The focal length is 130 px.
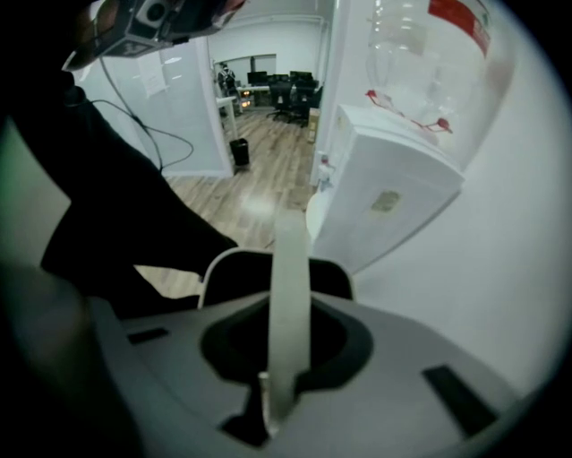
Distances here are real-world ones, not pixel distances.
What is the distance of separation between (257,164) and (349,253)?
1515 mm

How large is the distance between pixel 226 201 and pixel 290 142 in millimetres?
1471

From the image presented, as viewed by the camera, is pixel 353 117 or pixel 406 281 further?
pixel 406 281

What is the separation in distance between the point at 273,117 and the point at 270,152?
210.5cm

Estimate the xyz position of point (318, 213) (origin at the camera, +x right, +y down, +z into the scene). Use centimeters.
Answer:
(12.2, -5.8, 50.0)

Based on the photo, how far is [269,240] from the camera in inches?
38.46

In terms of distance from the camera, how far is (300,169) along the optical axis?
1.487m

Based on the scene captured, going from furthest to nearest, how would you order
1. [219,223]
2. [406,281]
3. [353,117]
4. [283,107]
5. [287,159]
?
1. [283,107]
2. [287,159]
3. [219,223]
4. [406,281]
5. [353,117]

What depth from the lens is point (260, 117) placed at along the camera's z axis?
294.5cm

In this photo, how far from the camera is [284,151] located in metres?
1.747

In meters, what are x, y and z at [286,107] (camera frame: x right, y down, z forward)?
(-0.008, -2.809, 2.480)

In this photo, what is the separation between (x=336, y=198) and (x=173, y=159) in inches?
77.86

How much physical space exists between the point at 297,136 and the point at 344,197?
7.956 feet

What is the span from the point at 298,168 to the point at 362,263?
132.1 centimetres

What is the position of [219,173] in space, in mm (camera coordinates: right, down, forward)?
(-757, -632, 1389)

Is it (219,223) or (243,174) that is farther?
(243,174)

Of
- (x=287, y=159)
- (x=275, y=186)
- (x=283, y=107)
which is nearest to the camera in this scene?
(x=275, y=186)

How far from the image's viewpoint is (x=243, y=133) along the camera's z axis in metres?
2.243

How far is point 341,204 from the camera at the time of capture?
0.944ft

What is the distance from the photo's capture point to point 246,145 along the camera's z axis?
134.9cm

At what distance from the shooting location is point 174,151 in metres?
1.190

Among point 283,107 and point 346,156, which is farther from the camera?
point 283,107

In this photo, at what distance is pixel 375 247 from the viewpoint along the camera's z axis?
41.0 cm
